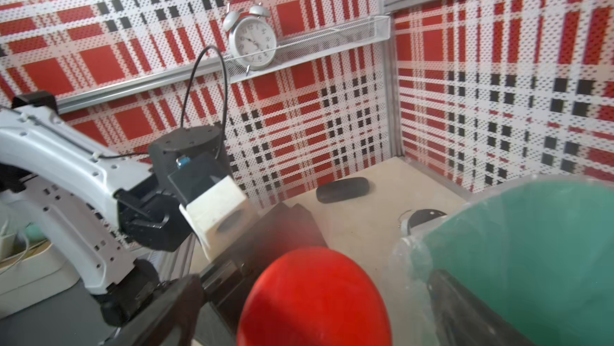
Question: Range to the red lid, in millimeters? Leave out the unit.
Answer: 90

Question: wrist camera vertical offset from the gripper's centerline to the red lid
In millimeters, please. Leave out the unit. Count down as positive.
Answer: 1

